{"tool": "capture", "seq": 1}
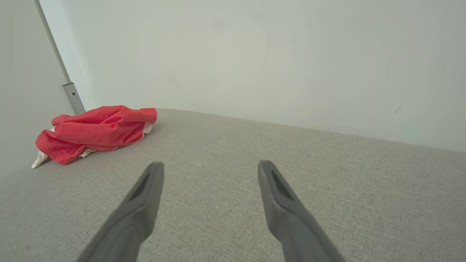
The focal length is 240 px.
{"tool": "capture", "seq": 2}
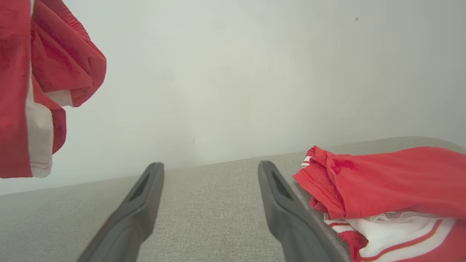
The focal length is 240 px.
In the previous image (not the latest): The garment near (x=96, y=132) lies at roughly 369 mm from the camera.
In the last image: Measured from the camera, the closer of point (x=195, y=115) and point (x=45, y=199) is point (x=45, y=199).
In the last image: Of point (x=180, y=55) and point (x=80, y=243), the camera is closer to point (x=80, y=243).
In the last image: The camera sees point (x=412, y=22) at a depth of 500 mm.
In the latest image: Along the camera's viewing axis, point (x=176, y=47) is 520 mm out.
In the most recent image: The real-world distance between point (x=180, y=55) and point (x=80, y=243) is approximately 404 mm.
